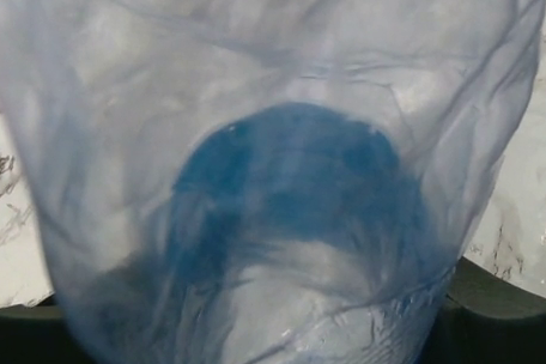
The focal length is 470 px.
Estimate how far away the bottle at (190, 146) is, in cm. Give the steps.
Physical size ≈ 28.8 cm
Opposite edges: (17, 146), (504, 146)
Apparent size = 504 - 17 = 487 px
Distance from the camera = focal length × physical size / apparent size = 470 × 28.8 / 487 = 27.8 cm
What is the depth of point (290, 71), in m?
0.252
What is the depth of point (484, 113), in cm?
24.4
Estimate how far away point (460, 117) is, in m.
0.242
